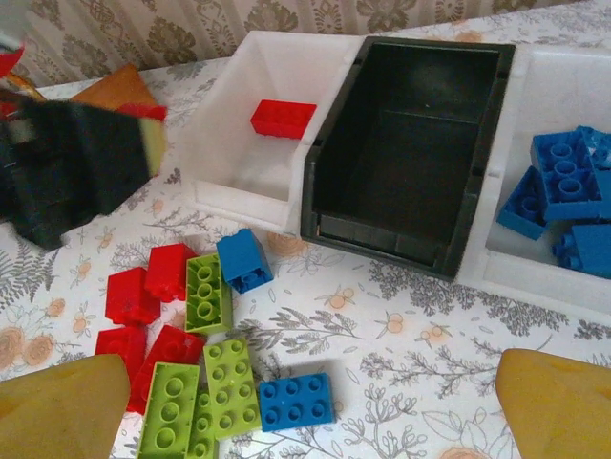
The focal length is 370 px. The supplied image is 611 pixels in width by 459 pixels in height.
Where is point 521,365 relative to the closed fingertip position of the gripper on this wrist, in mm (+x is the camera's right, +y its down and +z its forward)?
(48, -4, -9)

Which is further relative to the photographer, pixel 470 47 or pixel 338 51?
pixel 338 51

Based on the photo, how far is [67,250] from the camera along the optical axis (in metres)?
0.392

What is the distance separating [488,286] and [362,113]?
0.179 m

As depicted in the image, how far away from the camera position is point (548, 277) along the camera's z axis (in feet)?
0.755

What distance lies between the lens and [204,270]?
318 mm

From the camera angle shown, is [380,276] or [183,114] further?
[183,114]

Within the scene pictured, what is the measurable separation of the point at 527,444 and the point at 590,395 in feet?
0.080

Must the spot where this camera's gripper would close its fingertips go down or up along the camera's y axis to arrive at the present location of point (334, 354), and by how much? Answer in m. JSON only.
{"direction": "down", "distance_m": 0.058}

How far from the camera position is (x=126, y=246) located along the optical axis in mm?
375

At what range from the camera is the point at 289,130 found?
0.377 meters

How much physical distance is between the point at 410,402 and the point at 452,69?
10.31 inches

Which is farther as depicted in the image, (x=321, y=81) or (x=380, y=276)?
(x=321, y=81)

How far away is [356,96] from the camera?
31.0cm

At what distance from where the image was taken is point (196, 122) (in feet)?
1.059

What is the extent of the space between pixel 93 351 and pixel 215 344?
13.3 cm

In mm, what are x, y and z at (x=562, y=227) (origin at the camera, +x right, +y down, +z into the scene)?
(193, -2, 280)

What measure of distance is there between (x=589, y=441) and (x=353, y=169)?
11.56 inches

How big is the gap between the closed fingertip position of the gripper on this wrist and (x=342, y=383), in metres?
0.192

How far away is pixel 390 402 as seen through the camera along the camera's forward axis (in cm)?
25.6

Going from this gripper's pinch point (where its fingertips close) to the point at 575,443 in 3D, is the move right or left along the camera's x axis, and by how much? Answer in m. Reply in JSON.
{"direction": "right", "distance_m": 0.048}

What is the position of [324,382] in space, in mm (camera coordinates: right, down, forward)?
(11, 104, 253)

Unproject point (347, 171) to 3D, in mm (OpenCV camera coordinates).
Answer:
(35, -51, 332)

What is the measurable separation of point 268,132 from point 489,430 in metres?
0.319

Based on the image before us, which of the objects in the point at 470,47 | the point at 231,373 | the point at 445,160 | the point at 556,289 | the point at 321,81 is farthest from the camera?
the point at 321,81

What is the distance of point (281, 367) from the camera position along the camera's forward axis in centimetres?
28.3

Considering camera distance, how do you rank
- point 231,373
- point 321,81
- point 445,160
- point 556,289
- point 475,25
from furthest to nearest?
point 475,25 > point 321,81 > point 445,160 > point 231,373 > point 556,289
